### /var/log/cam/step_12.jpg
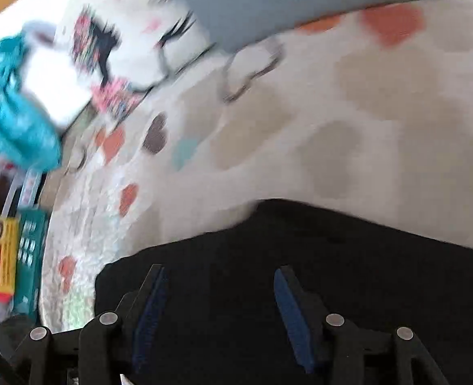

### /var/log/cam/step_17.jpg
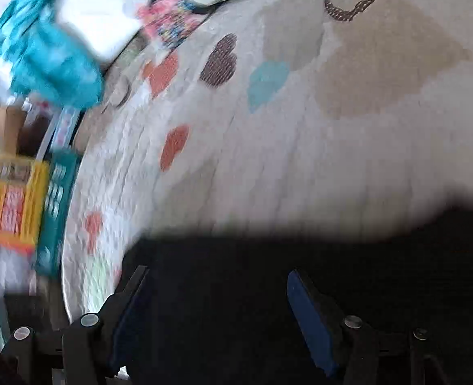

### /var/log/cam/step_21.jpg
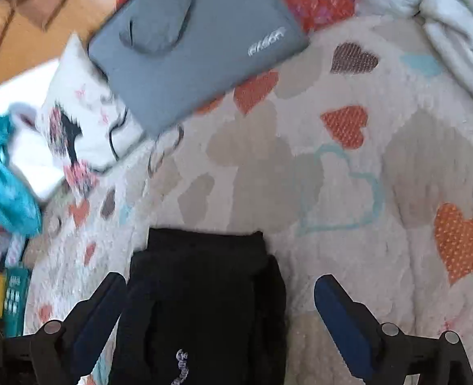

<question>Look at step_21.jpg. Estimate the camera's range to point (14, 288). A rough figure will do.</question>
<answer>21 in from the camera.</answer>
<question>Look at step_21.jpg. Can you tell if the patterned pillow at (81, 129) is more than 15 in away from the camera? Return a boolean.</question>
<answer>true</answer>
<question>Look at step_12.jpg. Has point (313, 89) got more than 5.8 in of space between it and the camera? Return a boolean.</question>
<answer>true</answer>
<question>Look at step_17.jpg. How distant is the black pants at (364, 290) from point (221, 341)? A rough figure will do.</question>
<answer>approx 4 in</answer>
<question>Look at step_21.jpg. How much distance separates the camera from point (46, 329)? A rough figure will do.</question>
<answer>It's 2 in away.</answer>
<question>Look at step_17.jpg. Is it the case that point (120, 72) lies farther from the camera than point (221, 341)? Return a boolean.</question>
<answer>true</answer>
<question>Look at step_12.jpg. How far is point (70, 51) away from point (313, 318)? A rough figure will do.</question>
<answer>26 in</answer>
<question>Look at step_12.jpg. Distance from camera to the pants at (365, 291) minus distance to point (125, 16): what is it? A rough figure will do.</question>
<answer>Just about -7 in.</answer>
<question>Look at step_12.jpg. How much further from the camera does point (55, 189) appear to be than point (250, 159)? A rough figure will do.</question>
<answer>Looks like 13 in.</answer>
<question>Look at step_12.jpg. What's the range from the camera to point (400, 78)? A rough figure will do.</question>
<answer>Maybe 7 in.</answer>
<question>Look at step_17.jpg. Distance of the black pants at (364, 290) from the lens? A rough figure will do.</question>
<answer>Its depth is about 4 in.</answer>
